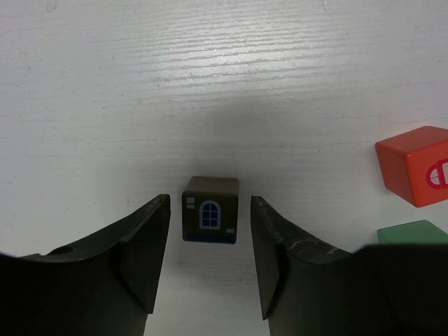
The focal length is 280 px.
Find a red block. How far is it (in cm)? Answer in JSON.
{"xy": [413, 157], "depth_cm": 12.7}
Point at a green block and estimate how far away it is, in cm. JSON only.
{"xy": [417, 232], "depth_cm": 15.6}
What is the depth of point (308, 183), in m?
0.164
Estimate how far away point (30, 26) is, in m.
0.152
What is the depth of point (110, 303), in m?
0.073
